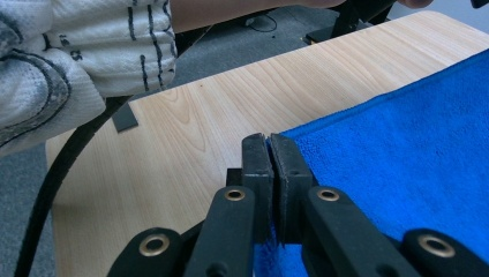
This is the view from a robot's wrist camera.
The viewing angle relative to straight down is 39°.
